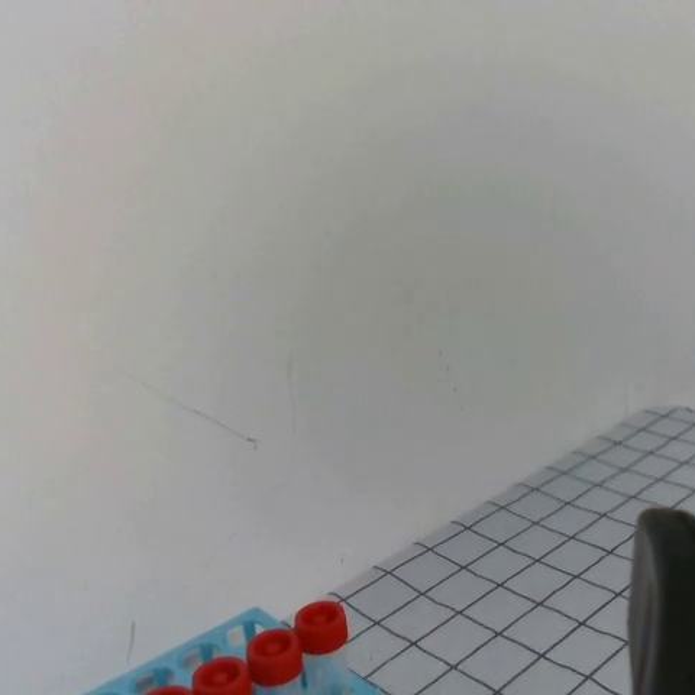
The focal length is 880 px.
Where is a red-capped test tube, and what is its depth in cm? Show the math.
Pixel: (320, 623)
Endpoints: (303, 649), (344, 647)
Apparent size = √((344 - 303)² + (649 - 647)²) = 41 px
Physical size ≈ 2.3 cm
Depth = focal length × physical size / apparent size = 880 × 2.3 / 41 = 49.4 cm
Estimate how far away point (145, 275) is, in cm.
53.5
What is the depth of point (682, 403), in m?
1.089
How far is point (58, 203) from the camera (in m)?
0.490
